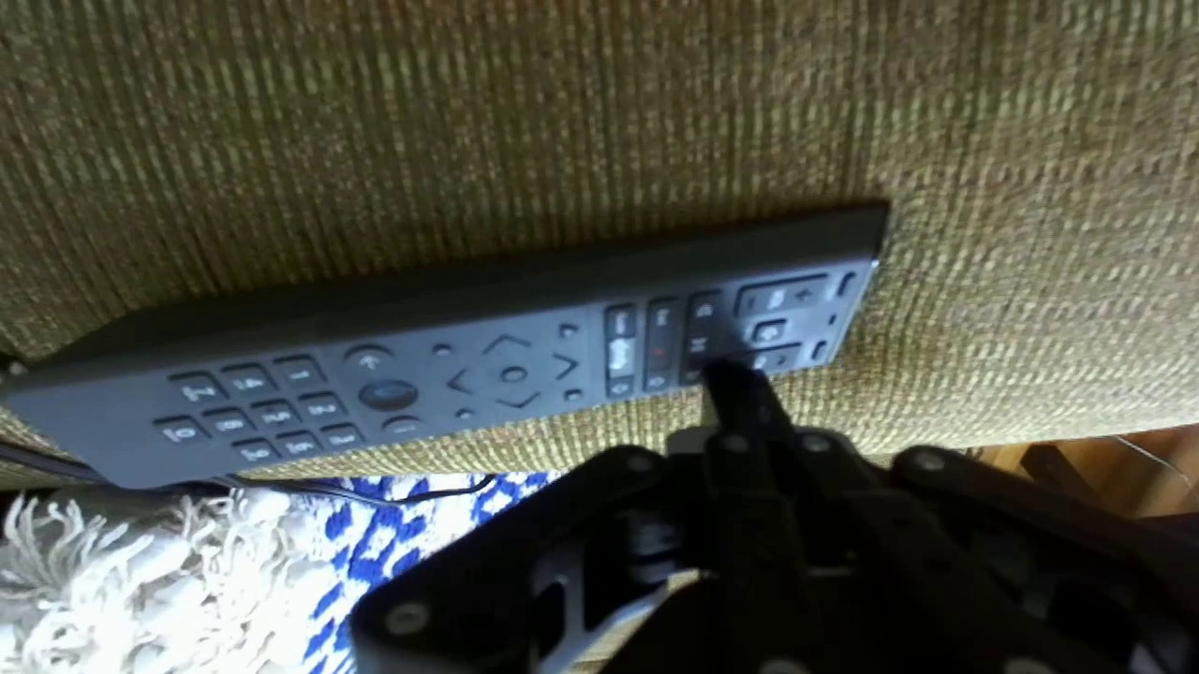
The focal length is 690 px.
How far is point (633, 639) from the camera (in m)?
0.09
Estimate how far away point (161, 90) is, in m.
0.13
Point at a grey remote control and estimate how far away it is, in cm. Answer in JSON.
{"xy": [487, 369], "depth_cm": 14.8}
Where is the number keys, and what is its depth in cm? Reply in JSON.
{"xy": [273, 413], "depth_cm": 14.3}
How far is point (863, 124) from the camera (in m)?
0.14
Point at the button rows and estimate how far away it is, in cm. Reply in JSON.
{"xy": [660, 329], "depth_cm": 15.0}
